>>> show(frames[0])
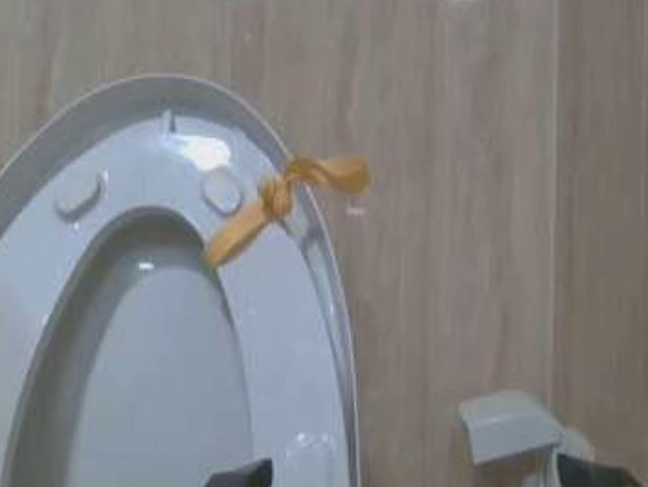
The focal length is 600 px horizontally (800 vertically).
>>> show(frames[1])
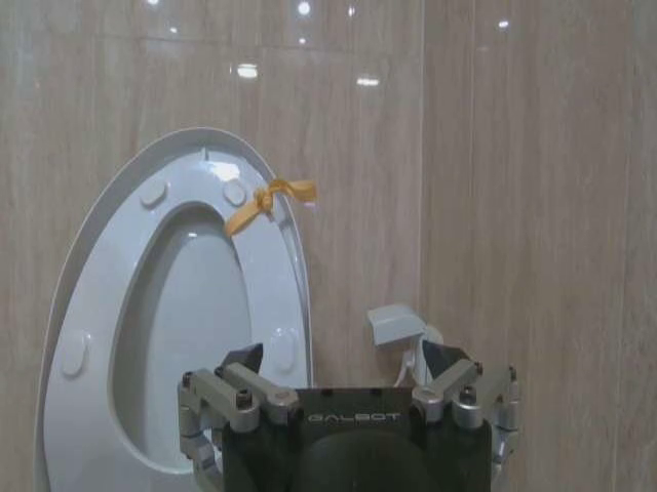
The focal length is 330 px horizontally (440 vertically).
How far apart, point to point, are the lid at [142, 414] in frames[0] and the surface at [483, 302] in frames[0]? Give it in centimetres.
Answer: 47.8 cm
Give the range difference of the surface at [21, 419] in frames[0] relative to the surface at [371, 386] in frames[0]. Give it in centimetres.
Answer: -30.3 cm
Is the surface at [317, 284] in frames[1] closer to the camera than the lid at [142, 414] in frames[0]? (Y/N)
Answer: N
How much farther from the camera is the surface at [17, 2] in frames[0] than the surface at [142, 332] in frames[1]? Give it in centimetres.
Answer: 32.0 cm
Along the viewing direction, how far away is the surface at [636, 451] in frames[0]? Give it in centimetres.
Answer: 56.2 cm
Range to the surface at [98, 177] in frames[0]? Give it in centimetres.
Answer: 56.3 cm
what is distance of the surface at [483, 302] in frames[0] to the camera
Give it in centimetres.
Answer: 82.1 cm
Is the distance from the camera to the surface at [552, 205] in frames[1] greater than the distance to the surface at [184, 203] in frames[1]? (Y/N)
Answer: N
